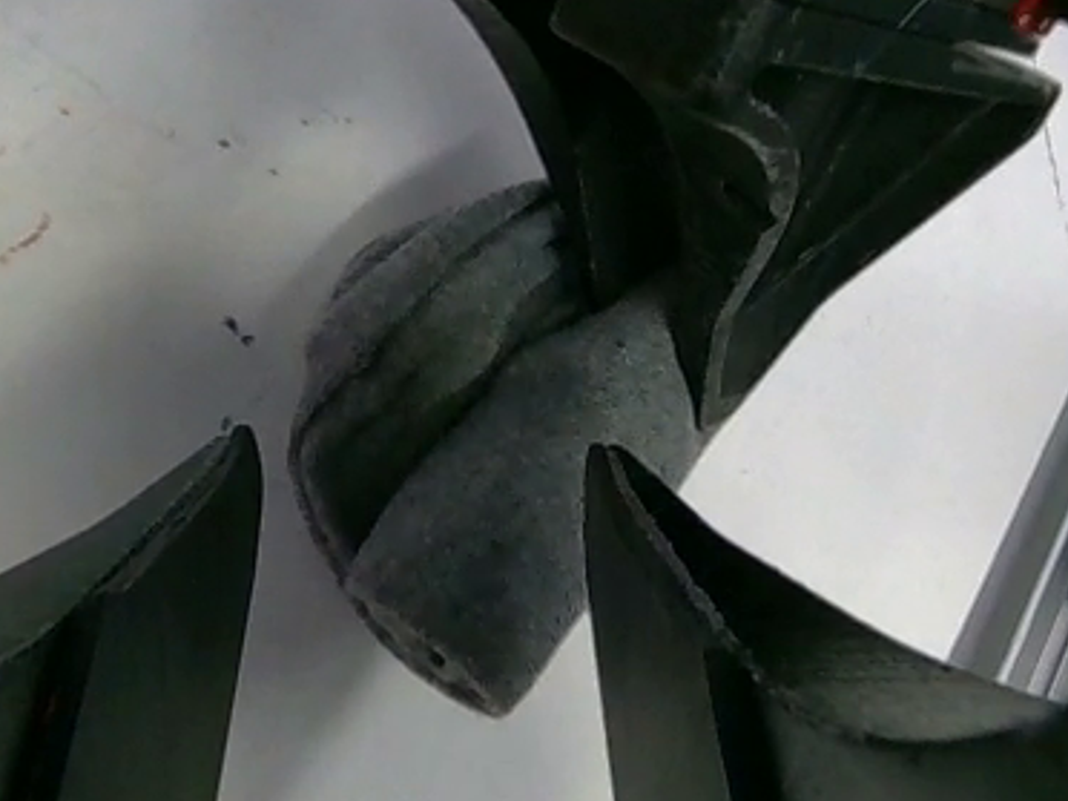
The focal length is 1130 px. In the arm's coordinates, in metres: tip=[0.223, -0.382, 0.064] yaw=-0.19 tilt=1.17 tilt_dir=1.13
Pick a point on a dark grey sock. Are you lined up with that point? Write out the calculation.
Dark grey sock: pixel (463, 383)
Spot straight below the gripper: (308, 485)
Offset right in the image ≈ 0.022 m
Offset up in the image ≈ 0.017 m
Image right, in the arm's axes = (cos(yaw), sin(yaw)) = (cos(-0.19), sin(-0.19)) = (0.982, -0.189)
Image up, in the arm's axes = (-sin(yaw), cos(yaw)) = (0.189, 0.982)
Move = offset right × image right + offset up × image up = 0.022 × (0.982, -0.189) + 0.017 × (0.189, 0.982) = (0.025, 0.013) m
Goal = tip + move = (0.223, -0.382) + (0.025, 0.013) = (0.248, -0.369) m
Length of the move = √(0.025² + 0.013²) = 0.028 m
Lined up (within 0.02 m)? 0.028 ≥ 0.02, so no
